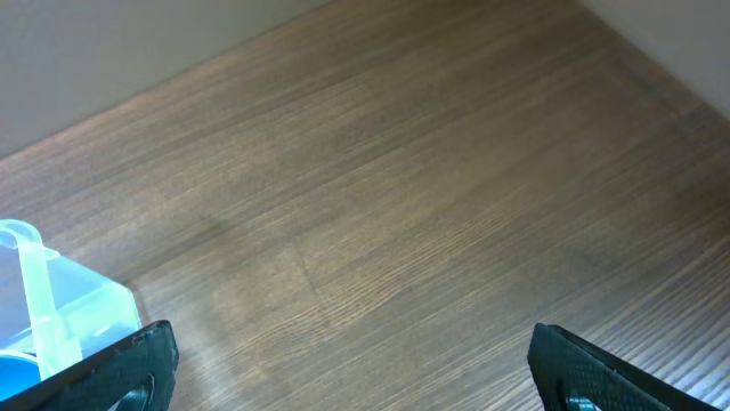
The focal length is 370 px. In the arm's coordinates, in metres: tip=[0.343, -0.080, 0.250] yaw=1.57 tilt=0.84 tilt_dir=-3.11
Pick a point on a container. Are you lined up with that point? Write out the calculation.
Container: pixel (59, 315)
Spot straight below the gripper: (372, 359)
Error right in the picture: about -0.201 m
Error up in the picture: about 0.022 m
Picture right, in the arm's axes = (cos(yaw), sin(yaw)) = (cos(1.57), sin(1.57)) = (0.001, 1.000)
Picture up, in the arm's axes = (-sin(yaw), cos(yaw)) = (-1.000, 0.001)
Move = error right * picture right + error up * picture up = -0.201 * (0.001, 1.000) + 0.022 * (-1.000, 0.001) = (-0.022, -0.201) m
Goal = tip + move = (0.343, -0.080) + (-0.022, -0.201) = (0.321, -0.281) m
Length of the move = sqrt((-0.022)^2 + (-0.201)^2) = 0.202 m
Lined up (within 0.02 m)? 0.202 >= 0.02, so no
